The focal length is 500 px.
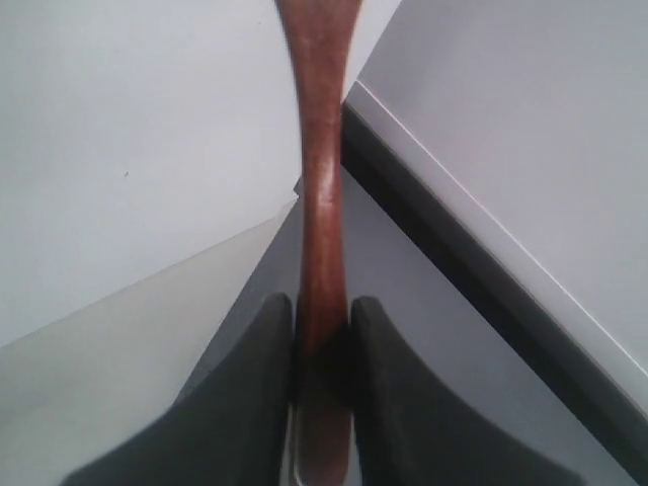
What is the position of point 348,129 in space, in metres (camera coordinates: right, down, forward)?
(0.058, -0.204, 1.106)

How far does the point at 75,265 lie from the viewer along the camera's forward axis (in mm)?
398

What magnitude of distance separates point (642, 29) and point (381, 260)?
1.943ft

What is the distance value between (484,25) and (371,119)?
31.9 centimetres

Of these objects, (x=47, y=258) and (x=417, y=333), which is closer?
(x=47, y=258)

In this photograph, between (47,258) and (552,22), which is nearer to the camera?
(47,258)

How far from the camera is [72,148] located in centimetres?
30.6

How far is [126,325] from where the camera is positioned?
1.790ft

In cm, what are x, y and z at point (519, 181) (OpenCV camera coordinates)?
(34.8, -6.9, 88.5)

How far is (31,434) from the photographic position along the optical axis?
0.576 metres

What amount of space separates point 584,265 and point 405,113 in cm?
43.2

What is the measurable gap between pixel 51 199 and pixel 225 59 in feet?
0.483

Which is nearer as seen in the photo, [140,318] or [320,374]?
[320,374]

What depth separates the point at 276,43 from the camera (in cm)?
37.4

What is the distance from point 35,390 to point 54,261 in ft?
0.688

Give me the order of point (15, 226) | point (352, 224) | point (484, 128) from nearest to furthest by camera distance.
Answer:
point (15, 226), point (484, 128), point (352, 224)

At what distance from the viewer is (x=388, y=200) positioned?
1.078 meters

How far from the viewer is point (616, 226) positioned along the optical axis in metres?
0.794

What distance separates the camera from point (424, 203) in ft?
3.447

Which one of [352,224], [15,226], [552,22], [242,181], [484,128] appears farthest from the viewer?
[352,224]

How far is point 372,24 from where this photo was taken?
1.487 ft

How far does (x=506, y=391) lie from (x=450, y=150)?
1.563 ft

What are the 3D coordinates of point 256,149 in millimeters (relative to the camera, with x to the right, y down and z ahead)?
(-62, -67, 468)
